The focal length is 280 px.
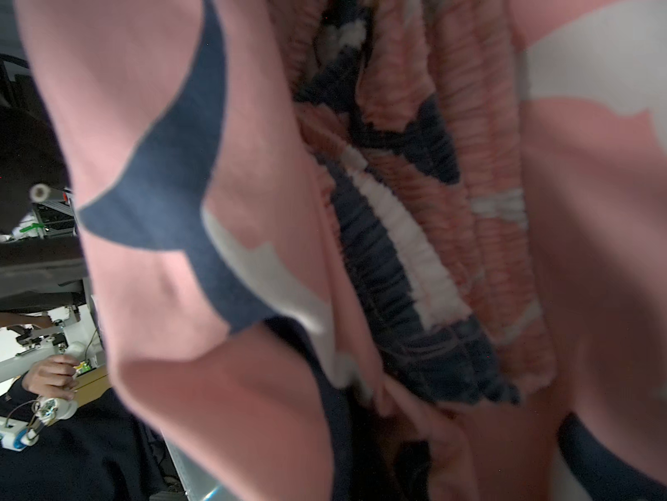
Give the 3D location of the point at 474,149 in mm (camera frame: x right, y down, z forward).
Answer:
(33, -22, 63)

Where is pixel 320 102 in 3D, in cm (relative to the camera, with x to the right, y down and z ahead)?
(-0.3, -3.4, 6.9)

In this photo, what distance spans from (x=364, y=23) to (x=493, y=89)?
3.2 cm

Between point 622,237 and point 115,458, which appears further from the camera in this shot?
point 115,458

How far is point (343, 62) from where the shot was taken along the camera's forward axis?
0.066 m

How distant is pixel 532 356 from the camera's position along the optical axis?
0.069 meters

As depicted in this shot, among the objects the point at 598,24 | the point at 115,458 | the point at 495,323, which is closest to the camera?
the point at 598,24

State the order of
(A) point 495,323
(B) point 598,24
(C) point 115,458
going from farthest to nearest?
(C) point 115,458 > (A) point 495,323 > (B) point 598,24

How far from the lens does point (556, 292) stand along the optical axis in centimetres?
6.6

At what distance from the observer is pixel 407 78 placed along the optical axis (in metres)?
0.063

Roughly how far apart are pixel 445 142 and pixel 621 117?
3.1cm

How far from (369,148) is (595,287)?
0.192 feet

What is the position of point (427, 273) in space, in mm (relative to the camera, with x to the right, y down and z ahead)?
(22, 5, 66)

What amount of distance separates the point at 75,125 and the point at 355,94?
0.057 m

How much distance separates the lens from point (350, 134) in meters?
0.072

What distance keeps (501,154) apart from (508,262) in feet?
0.078

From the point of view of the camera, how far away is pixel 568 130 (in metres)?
0.055

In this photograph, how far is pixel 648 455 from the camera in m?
0.061

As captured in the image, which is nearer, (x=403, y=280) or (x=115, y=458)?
(x=403, y=280)

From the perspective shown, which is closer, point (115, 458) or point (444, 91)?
point (444, 91)

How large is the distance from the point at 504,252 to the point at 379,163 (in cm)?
3.6

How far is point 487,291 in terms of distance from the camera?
69 mm

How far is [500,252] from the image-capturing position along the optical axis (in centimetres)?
6.7
